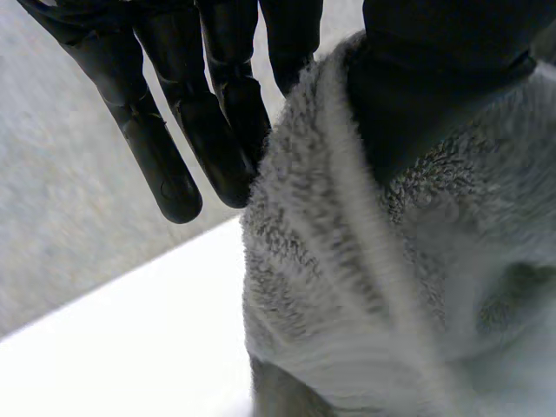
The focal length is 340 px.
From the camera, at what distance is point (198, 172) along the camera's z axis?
28.03 inches

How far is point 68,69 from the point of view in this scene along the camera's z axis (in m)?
0.578

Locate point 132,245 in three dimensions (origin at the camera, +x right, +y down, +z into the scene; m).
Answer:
(-0.283, 0.066, 0.658)

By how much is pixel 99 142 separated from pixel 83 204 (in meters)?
0.115

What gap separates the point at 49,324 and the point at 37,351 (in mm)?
81

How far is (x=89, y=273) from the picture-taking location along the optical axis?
0.623 meters

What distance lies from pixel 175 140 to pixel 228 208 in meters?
0.182

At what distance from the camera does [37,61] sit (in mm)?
555

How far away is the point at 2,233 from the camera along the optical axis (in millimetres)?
550

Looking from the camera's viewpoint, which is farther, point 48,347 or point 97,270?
point 97,270

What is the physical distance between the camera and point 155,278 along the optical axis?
593 millimetres

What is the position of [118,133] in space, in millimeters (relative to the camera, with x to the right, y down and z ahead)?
(-296, -145, 627)

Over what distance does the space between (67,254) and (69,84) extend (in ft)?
0.973

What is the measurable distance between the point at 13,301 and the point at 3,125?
0.289m

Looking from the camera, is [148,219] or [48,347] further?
[148,219]

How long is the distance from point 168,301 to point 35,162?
13.02 inches

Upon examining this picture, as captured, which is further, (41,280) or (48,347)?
(41,280)

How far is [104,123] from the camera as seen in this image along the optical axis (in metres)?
0.614

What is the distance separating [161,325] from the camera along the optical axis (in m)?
0.443

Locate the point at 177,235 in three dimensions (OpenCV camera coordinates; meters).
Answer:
(-0.209, 0.050, 0.703)

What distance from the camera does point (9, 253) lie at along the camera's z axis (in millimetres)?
557
